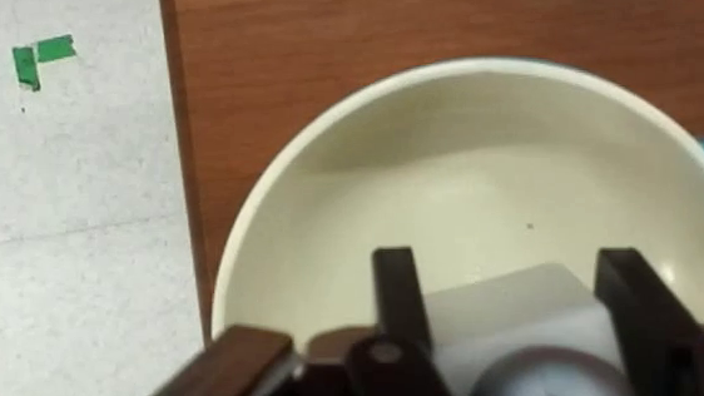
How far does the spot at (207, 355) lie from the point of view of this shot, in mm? 120
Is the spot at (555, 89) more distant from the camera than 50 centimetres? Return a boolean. false
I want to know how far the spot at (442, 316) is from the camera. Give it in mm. 159
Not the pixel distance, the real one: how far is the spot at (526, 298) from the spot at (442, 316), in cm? 1.5
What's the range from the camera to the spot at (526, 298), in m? 0.161
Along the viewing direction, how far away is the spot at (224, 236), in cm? 26.8
